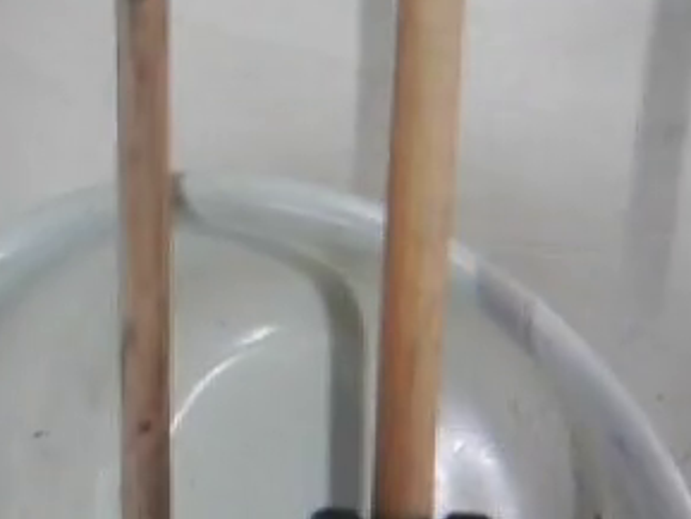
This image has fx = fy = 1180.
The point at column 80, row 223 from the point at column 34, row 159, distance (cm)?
6.5
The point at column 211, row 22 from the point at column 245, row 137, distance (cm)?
2.0
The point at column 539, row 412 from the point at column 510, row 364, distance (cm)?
0.9
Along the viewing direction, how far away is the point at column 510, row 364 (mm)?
190
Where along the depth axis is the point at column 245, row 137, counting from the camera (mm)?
205
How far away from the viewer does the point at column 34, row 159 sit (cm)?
21.8
